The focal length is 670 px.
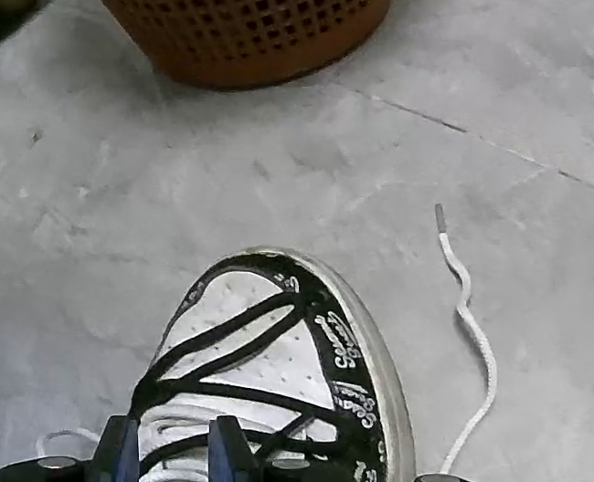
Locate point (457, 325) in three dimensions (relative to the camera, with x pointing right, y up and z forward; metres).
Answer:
(0.075, -0.038, 0.310)

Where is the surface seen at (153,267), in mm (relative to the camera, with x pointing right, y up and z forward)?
(-77, -15, 365)

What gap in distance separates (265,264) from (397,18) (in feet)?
0.754

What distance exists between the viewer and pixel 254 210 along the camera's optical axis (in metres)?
0.371

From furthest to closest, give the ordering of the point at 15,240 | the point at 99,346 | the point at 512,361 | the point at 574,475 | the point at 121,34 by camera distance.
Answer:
the point at 121,34
the point at 15,240
the point at 99,346
the point at 512,361
the point at 574,475

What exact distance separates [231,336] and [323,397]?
0.043m

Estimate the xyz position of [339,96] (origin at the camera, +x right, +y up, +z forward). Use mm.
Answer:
(27, 87, 404)

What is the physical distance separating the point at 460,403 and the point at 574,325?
0.066 m

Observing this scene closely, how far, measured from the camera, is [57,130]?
0.448 metres

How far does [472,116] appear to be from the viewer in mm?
375

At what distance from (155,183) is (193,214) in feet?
0.121

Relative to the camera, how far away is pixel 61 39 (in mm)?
508

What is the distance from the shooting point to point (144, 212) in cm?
38.8

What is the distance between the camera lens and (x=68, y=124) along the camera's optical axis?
44.9cm

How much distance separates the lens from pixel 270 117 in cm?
40.6

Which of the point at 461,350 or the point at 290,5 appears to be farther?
the point at 290,5

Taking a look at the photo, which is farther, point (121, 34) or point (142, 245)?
point (121, 34)

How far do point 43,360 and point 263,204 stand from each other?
148mm

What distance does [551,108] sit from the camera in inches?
14.41

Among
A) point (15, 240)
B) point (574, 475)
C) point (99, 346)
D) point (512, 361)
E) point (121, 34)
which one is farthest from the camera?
point (121, 34)

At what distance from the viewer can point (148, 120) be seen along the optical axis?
0.430 metres

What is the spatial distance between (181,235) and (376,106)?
5.37 inches

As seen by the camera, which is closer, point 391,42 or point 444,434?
point 444,434
